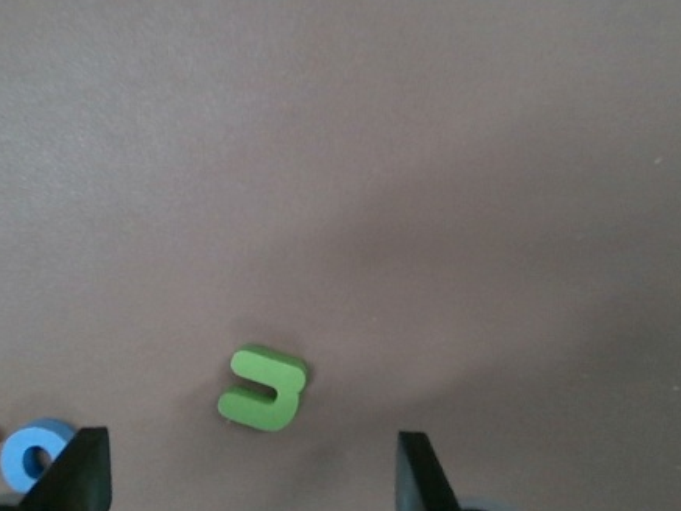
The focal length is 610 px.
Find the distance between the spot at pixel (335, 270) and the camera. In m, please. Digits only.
0.191

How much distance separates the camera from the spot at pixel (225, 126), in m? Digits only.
0.185

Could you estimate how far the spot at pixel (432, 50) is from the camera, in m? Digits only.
0.182

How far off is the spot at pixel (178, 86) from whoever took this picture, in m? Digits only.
0.183

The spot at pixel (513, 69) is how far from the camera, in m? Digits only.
0.183

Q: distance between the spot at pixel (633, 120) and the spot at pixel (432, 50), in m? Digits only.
0.064

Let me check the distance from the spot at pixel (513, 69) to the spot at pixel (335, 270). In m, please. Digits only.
0.081

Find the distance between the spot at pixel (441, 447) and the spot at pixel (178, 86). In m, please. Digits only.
0.143

